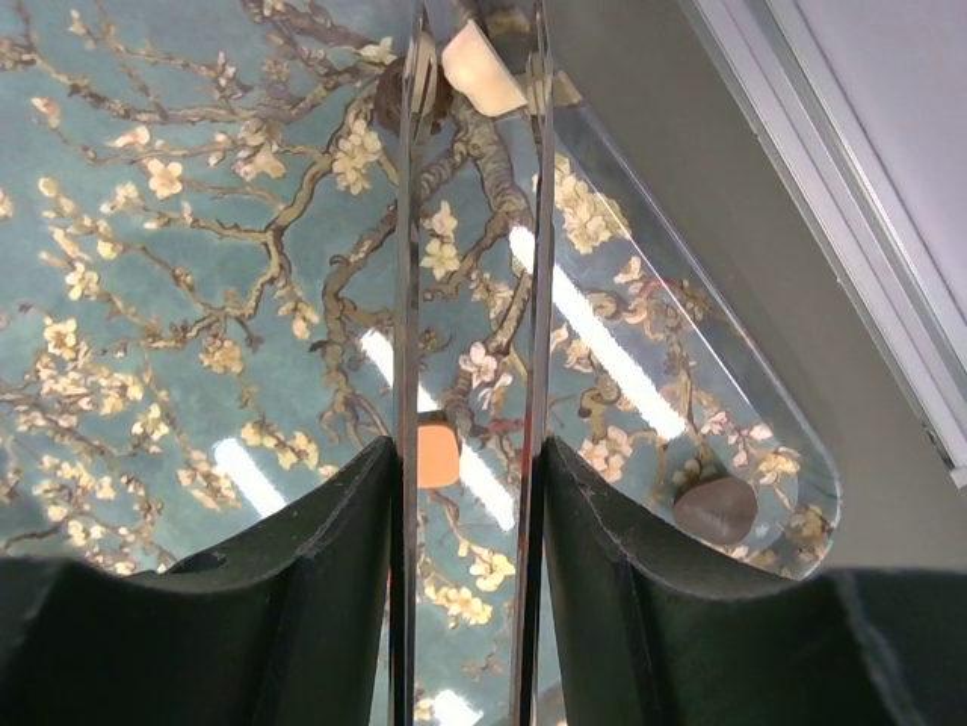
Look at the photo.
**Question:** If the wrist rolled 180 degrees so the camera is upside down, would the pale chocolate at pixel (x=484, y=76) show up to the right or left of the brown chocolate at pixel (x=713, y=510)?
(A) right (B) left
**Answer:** A

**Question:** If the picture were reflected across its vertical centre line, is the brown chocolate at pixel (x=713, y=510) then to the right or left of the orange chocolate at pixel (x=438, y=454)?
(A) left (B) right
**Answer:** A

